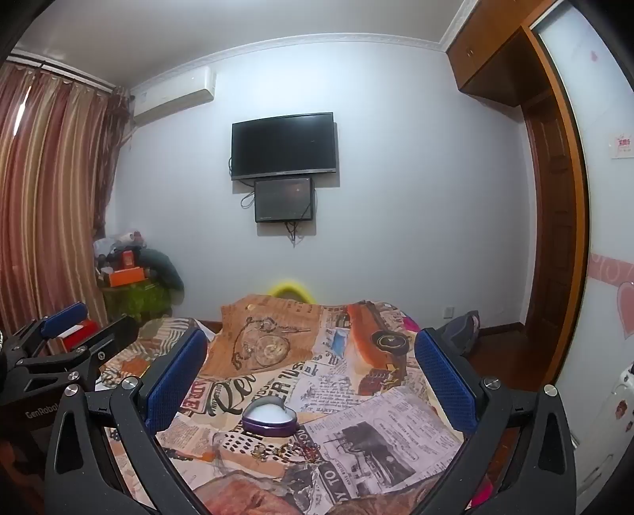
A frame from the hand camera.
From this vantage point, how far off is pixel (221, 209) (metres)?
Close to 1.717 metres.
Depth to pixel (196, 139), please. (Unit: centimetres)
I'd say 165.2 centimetres.
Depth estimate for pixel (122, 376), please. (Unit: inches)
It's roughly 26.1 inches from the lens.
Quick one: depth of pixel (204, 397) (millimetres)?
That's 462 millimetres.
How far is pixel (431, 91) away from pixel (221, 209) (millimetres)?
The distance is about 1899 millimetres.
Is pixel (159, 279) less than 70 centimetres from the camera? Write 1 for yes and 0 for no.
0
